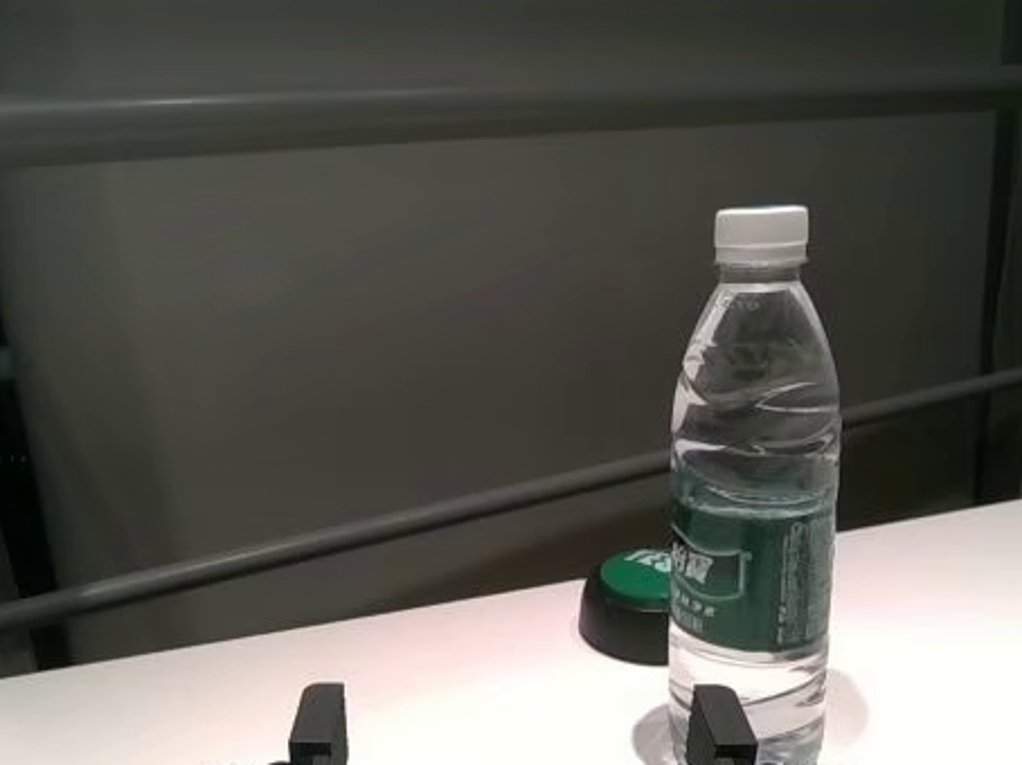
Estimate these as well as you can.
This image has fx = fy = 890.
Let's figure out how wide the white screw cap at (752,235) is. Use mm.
The white screw cap at (752,235) is roughly 19 mm across.
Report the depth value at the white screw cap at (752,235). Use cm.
The camera is separated from the white screw cap at (752,235) by 30.0 cm.
